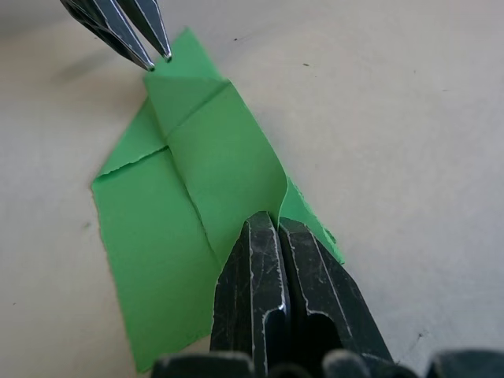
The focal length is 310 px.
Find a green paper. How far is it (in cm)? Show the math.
Location: (193, 167)
Edge pixels: (101, 235), (268, 143)
Span in the image = sqrt((268 - 101)^2 + (235 - 143)^2) = 191 px
True span ≈ 7.0 cm
Distance = focal length * true span / span in the image = 310 * 7.0 / 191 = 11.4 cm
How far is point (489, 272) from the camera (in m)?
0.083
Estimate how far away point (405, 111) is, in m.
0.112
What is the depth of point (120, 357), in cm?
9.0
